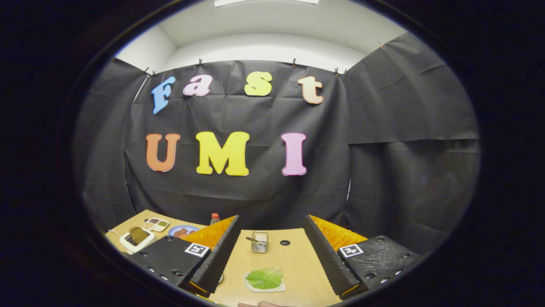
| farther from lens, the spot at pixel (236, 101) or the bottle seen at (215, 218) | spot at pixel (236, 101) |
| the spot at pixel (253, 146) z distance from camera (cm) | 83.0 |
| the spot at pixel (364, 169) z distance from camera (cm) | 72.2 |
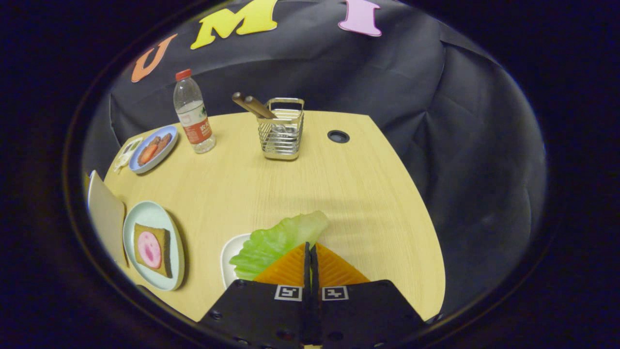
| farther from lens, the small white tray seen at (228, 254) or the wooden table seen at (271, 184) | wooden table |
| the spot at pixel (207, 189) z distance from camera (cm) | 23.3 |
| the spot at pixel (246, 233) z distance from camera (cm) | 19.0 |
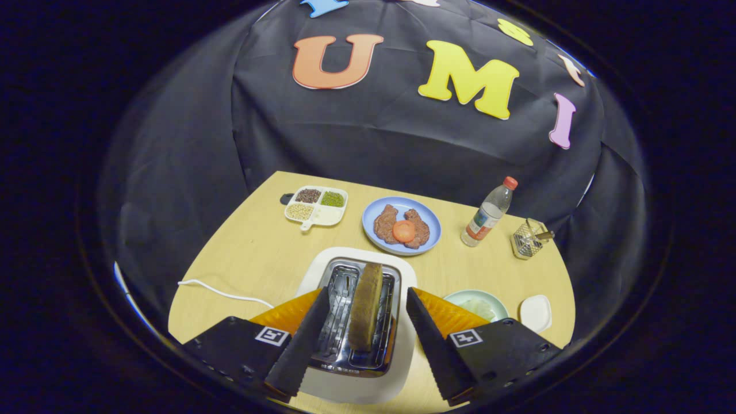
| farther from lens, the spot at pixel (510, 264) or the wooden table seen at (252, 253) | spot at pixel (510, 264) |
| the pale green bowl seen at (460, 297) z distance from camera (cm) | 29.9 |
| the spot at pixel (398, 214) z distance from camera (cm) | 49.3 |
